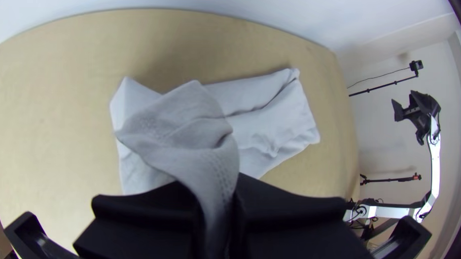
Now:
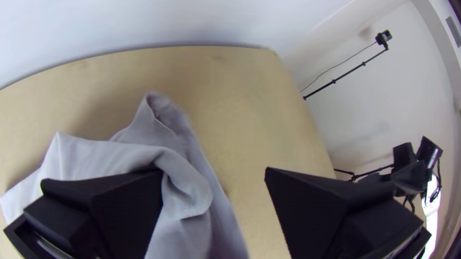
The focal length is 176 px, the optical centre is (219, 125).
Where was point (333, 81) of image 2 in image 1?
[368, 90]
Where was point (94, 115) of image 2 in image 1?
[256, 58]
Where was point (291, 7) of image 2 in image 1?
[355, 27]
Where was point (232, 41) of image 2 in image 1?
[313, 39]
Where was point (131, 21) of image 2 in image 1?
[276, 10]
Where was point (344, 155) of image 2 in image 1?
[362, 159]
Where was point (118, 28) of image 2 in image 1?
[267, 11]
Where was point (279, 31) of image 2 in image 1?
[341, 40]
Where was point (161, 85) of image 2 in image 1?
[286, 55]
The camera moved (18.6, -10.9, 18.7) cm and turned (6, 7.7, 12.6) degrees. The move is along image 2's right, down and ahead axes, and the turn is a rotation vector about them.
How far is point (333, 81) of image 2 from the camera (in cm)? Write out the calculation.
In image 1: (368, 90)
Lens distortion: too large to triangulate
Depth by eye ≈ 117.2 cm
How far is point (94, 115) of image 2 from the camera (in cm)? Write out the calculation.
In image 1: (256, 58)
Lens distortion: too large to triangulate
Depth by eye ≈ 21.0 cm
